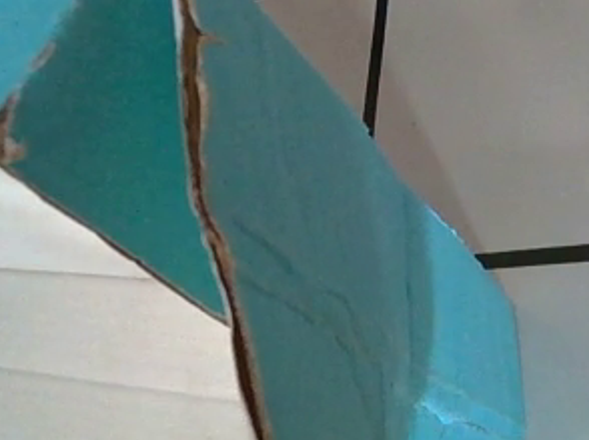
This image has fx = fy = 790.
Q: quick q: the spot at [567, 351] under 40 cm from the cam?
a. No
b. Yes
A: b
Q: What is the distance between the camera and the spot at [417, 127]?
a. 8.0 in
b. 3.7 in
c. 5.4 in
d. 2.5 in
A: a
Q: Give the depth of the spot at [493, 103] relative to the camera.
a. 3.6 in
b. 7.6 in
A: b
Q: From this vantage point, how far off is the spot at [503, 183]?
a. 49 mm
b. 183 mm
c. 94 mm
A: b
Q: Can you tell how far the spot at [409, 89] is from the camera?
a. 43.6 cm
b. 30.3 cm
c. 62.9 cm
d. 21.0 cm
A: d
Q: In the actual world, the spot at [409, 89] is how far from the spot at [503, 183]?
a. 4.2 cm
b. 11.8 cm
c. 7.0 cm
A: a
